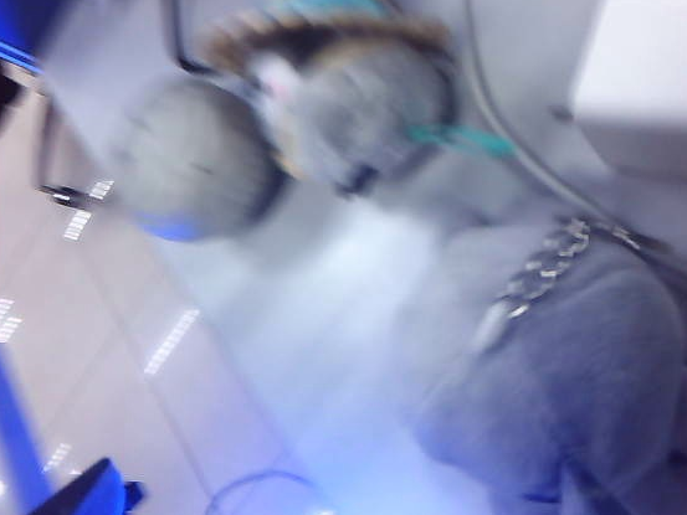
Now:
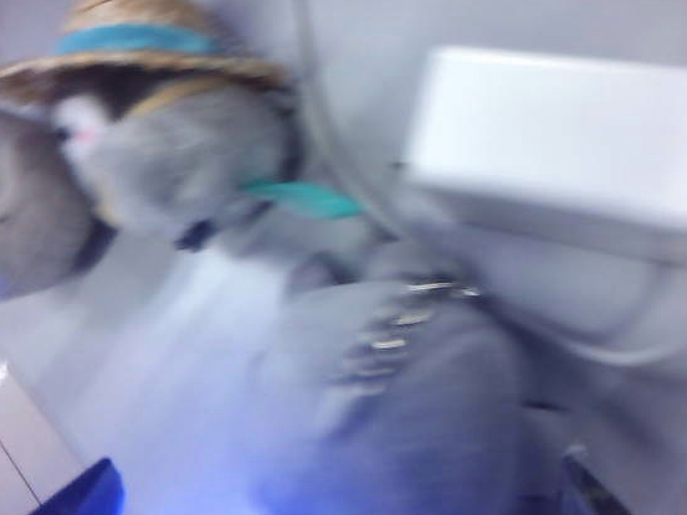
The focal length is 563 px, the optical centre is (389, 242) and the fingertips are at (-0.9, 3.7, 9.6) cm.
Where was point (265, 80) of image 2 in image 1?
[432, 43]
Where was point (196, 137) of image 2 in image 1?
[376, 87]
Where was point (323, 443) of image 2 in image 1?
[476, 361]
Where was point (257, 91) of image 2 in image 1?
[425, 56]
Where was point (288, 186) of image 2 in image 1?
[449, 134]
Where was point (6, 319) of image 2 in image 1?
[196, 264]
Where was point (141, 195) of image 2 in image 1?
[323, 139]
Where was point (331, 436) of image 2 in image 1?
[484, 355]
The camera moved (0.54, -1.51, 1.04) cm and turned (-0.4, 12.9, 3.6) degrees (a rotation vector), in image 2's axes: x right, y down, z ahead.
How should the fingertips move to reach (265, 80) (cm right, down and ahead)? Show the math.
Match in image 1: (432, 43)
Lens distortion: small
Corrected for the turn = (432, 43) rotated by (0.4, -12.9, -3.6) degrees = (292, 38)
Parallax in y = 38 - 80 = -42 px
Pixels from centre = 38 - 242 = -204 px
Depth = (focal length * move down - pixels from centre * move ahead) / parallax = (563 * (-1.51) - (-204) * 1.04) / (-42) = (-850.13 - (-212.16)) / (-42) = -637.97 / (-42) = 15.2 cm
Right of the camera = (x - centre x) * depth / focal length = (265 - 389) * 15.2 / 563 = -3.3 cm
Down from the camera = (y - centre y) * depth / focal length = (80 - 242) * 15.2 / 563 = -4.4 cm
From the fingertips = (right, down, depth) - fingertips = (-3.3, -4.4, 15.2) - (-0.9, 3.7, 9.6) = (-2.4, -8.1, 5.6) cm
If I closed now, would that point be between the fingertips? no
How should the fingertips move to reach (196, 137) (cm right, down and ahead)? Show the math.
Match in image 1: (376, 87)
Lens distortion: small
Corrected for the turn = (376, 87) rotated by (0.4, -12.9, -3.6) degrees = (236, 83)
Parallax in y = 83 - 137 = -54 px
Pixels from centre = 83 - 242 = -159 px
Depth = (focal length * move down - pixels from centre * move ahead) / parallax = (563 * (-1.51) - (-159) * 1.04) / (-54) = (-850.13 - (-165.36)) / (-54) = -684.77 / (-54) = 12.7 cm
Right of the camera = (x - centre x) * depth / focal length = (196 - 389) * 12.7 / 563 = -4.4 cm
Down from the camera = (y - centre y) * depth / focal length = (137 - 242) * 12.7 / 563 = -2.4 cm
From the fingertips = (right, down, depth) - fingertips = (-4.4, -2.4, 12.7) - (-0.9, 3.7, 9.6) = (-3.5, -6.1, 3.1) cm
If I closed now, would that point be between the fingertips? no
